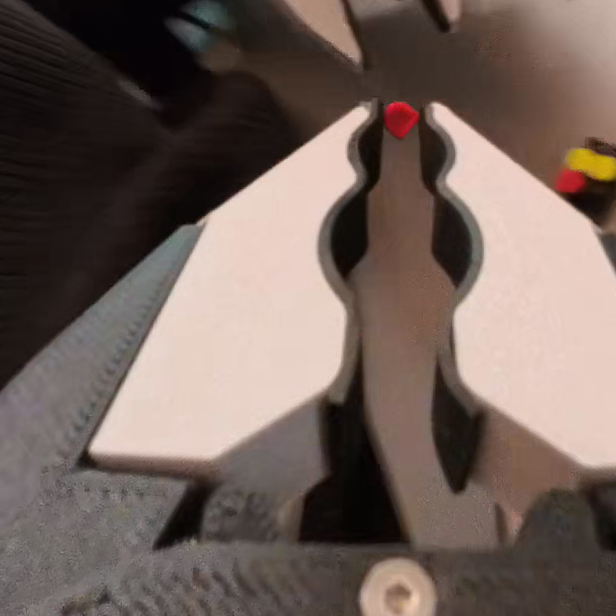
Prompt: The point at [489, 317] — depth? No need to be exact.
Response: ~8 centimetres

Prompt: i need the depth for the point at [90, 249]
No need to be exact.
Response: ~25 centimetres

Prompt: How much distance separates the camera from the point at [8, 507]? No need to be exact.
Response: ~7 centimetres

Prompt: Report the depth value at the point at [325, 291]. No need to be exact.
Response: ~9 centimetres

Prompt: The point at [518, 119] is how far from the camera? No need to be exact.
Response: ~22 centimetres

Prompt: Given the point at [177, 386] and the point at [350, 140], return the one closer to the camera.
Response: The point at [177, 386]

